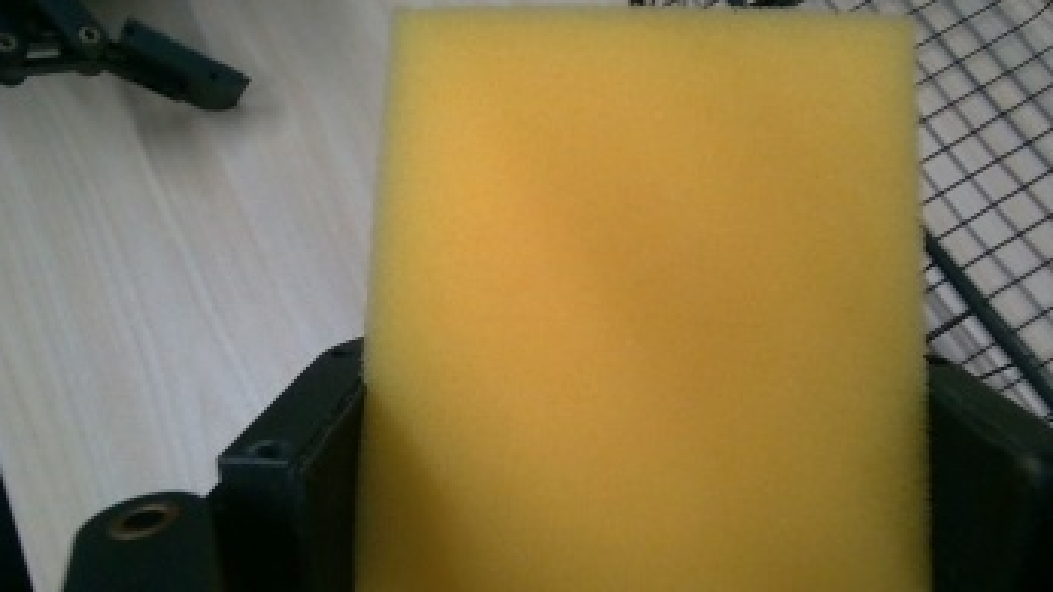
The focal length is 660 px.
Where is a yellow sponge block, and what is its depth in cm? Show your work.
Location: (644, 526)
Edges: (368, 349), (920, 349)
Apparent size = 920 - 368 = 552 px
Actual size ≈ 6.6 cm
Depth = focal length × actual size / apparent size = 660 × 6.6 / 552 = 7.9 cm
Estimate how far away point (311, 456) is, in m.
0.067
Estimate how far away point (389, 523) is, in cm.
7.8
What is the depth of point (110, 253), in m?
0.243
